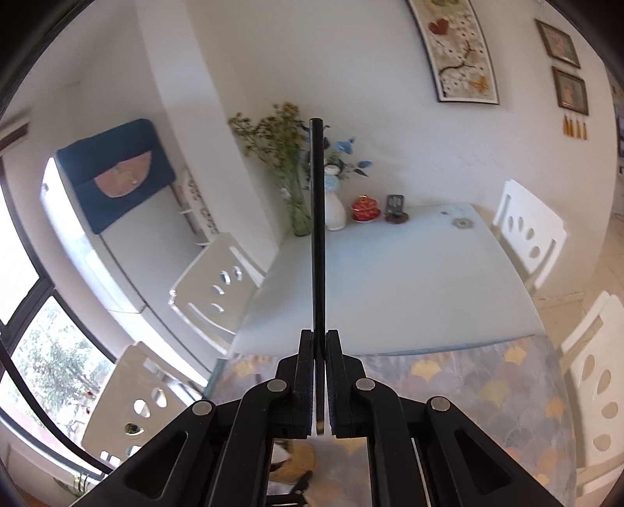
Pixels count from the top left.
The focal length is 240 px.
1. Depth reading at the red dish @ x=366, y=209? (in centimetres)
roughly 86.3 centimeters
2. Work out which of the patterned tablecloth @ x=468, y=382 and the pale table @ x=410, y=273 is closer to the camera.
the patterned tablecloth
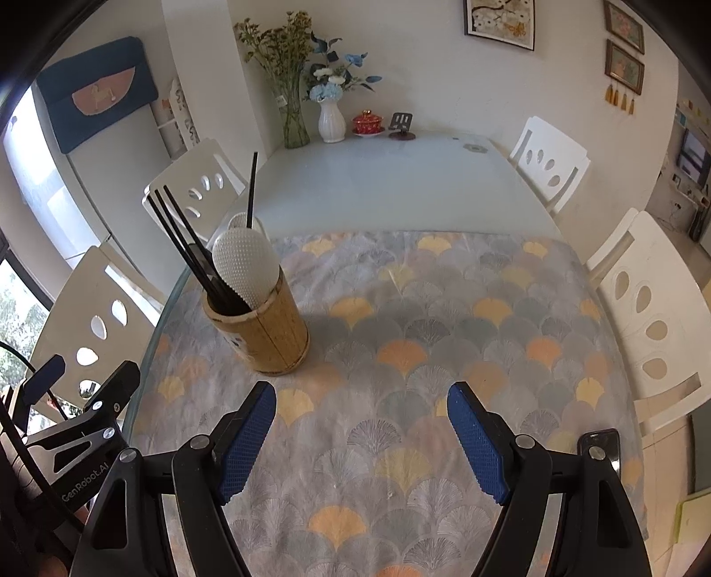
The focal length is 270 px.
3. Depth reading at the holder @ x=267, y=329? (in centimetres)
roughly 25.6 centimeters
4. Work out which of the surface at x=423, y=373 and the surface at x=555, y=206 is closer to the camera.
the surface at x=423, y=373
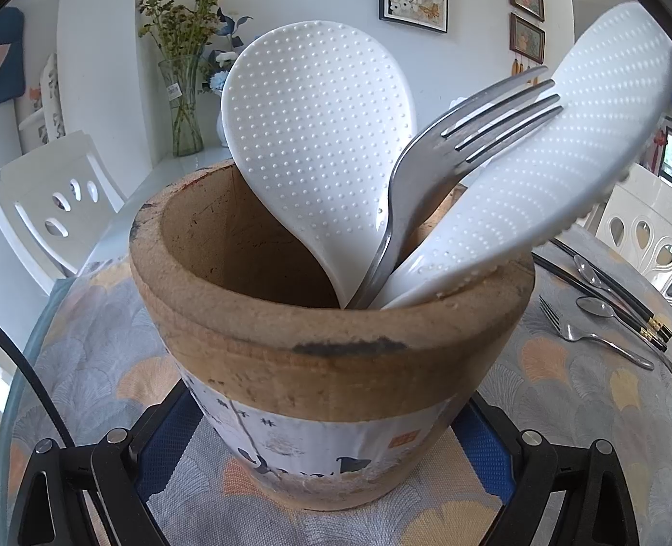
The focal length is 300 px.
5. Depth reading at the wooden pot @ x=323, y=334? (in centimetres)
roughly 3.5 centimeters
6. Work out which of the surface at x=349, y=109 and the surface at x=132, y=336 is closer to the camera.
the surface at x=349, y=109
